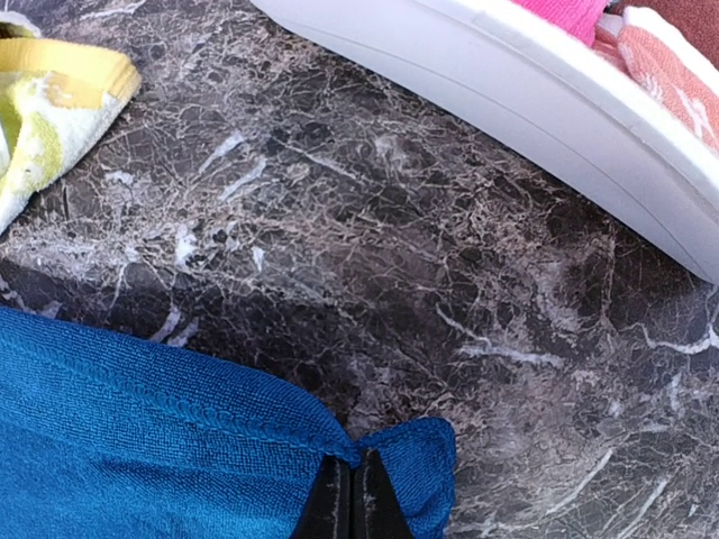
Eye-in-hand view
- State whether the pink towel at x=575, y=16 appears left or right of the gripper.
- The pink towel at x=575, y=16 lies to the gripper's right.
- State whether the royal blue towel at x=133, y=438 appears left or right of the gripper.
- The royal blue towel at x=133, y=438 lies to the gripper's left.
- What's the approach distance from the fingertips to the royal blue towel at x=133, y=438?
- The along-axis distance from the fingertips to the royal blue towel at x=133, y=438 works out to 1.8 cm.
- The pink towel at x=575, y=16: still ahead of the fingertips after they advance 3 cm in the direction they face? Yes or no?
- Yes.
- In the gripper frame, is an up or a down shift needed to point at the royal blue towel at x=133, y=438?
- For pointing at the royal blue towel at x=133, y=438, the required vertical shift in the tool frame is down.
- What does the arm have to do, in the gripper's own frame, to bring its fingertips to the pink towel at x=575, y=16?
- Measured from the fingertips in gripper coordinates, the pink towel at x=575, y=16 lies 7.5 cm right, 12.3 cm up and 5.9 cm forward.
